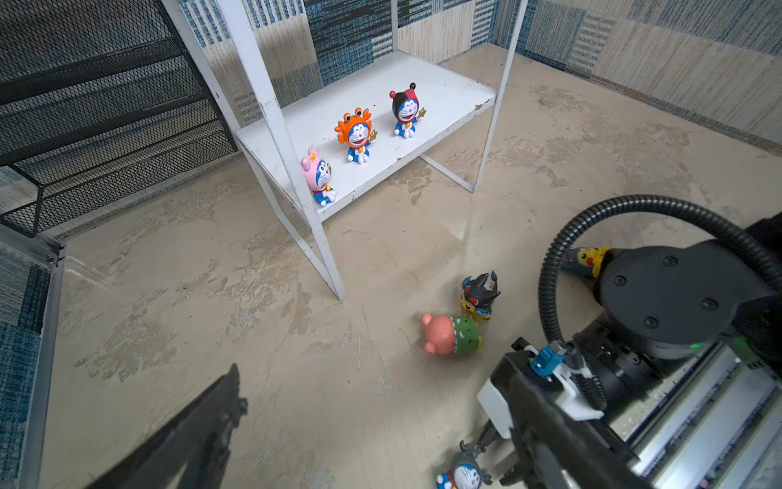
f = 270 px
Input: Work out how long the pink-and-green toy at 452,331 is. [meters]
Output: Approximately 0.059 metres.
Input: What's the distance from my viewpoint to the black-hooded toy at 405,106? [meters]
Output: Approximately 0.290 metres.
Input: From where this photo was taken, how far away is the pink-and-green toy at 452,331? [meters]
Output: Approximately 0.311 metres.
